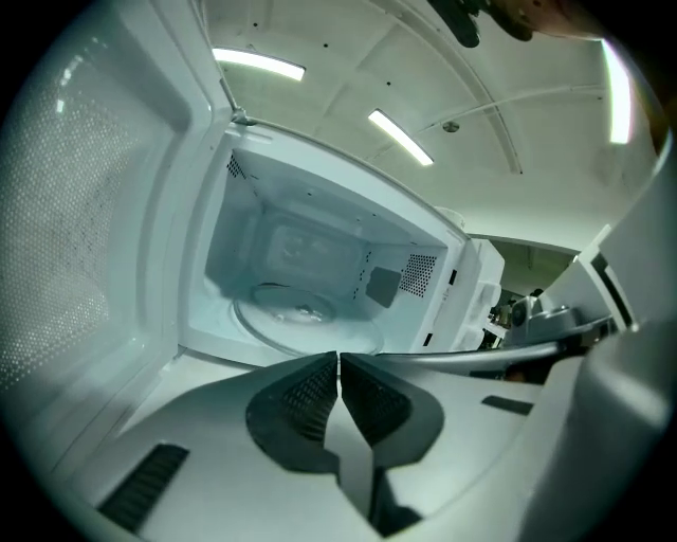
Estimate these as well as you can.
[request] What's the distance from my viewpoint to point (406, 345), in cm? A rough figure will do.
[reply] Its depth is about 22 cm.
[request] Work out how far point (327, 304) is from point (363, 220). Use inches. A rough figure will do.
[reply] Just about 8 in.
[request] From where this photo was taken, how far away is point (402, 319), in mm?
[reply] Around 247 mm.
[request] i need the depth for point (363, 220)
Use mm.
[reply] Point (363, 220) sits about 316 mm away.
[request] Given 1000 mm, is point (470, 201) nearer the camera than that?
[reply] nope
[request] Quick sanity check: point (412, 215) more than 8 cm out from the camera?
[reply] yep
